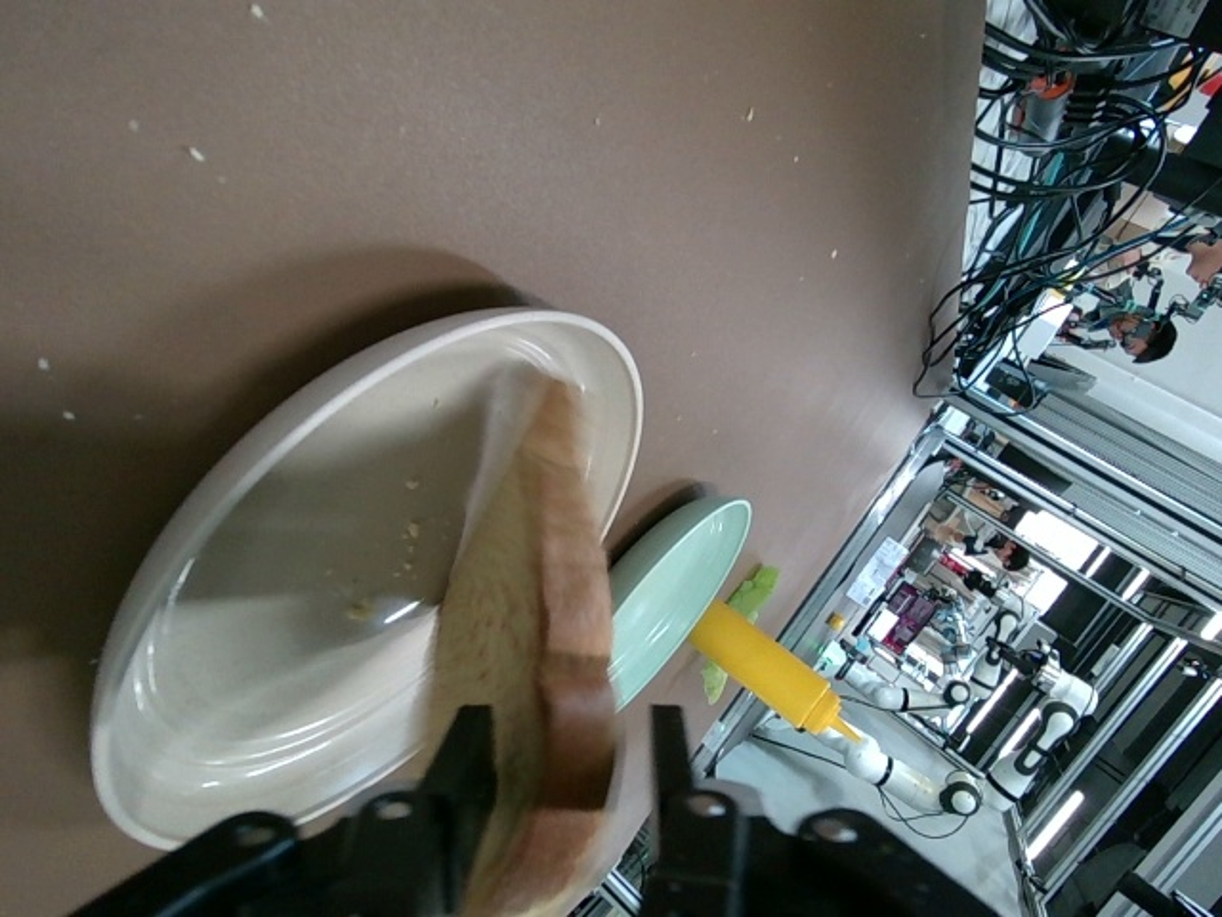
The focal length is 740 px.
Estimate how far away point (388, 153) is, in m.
0.167
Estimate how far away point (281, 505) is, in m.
0.189
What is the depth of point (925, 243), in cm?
60.4
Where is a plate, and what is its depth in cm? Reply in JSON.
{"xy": [252, 688], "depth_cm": 22.1}
